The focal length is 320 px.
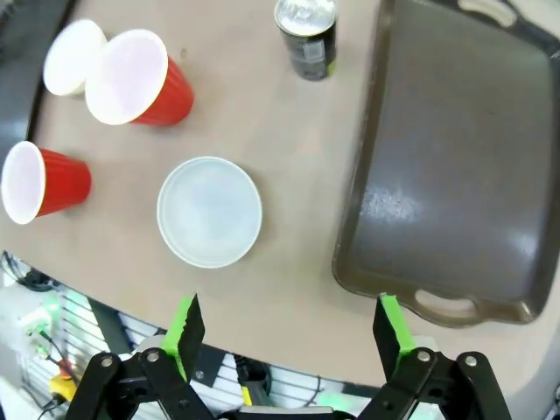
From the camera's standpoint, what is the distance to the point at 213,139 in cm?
35.5

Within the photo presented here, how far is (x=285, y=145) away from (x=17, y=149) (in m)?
0.324

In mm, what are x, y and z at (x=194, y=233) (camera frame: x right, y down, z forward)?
(-104, 19, 359)

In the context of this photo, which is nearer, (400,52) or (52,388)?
(400,52)

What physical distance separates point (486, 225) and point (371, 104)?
0.634 ft

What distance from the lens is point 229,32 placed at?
1.125 ft

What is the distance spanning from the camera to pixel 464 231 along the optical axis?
0.323m

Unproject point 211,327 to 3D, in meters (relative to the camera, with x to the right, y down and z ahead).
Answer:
(-0.091, 0.138, 0.374)

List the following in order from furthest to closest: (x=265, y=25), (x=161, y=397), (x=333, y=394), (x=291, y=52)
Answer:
(x=333, y=394)
(x=265, y=25)
(x=291, y=52)
(x=161, y=397)

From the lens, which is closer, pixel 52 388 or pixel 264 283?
pixel 264 283

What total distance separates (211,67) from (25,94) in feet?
1.157

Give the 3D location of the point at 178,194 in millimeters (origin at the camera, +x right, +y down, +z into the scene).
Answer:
(-117, -24, 337)

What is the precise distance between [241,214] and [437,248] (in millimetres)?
225

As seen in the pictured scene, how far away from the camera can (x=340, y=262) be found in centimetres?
33.1

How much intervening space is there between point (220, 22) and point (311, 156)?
21.0 cm

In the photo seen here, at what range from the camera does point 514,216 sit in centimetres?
31.3

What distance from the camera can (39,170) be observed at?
0.275m

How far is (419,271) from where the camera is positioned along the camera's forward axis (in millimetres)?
333

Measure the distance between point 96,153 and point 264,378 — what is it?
1.431 ft

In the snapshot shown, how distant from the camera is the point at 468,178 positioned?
1.041ft

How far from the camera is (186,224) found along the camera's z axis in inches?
14.07

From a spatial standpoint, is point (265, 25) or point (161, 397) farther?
point (265, 25)

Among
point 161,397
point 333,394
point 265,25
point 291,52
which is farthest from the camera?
point 333,394
